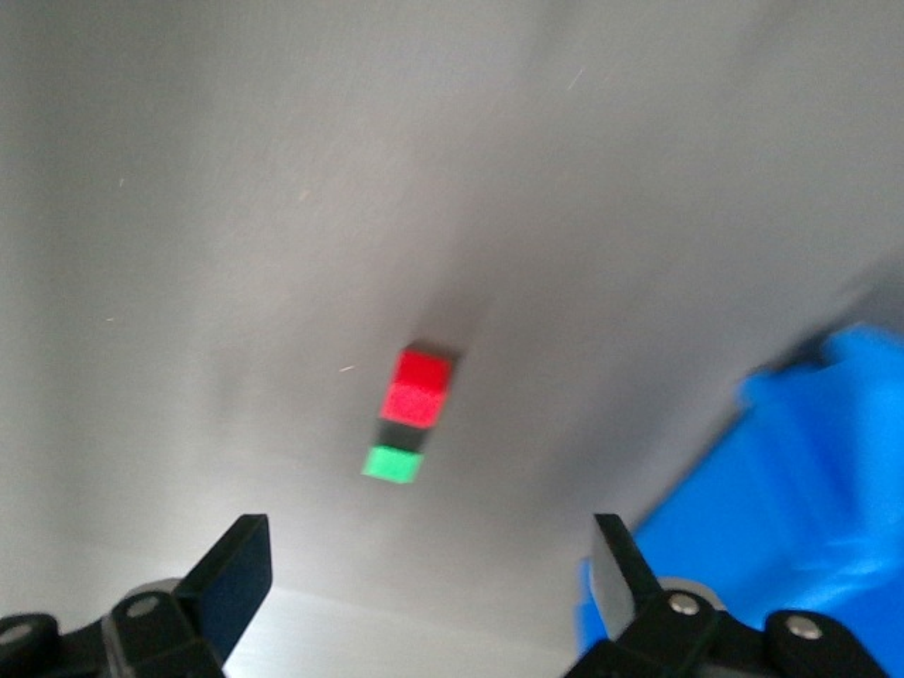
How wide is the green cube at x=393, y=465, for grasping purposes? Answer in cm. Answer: roughly 4cm
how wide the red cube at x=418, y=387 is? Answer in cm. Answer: roughly 4cm
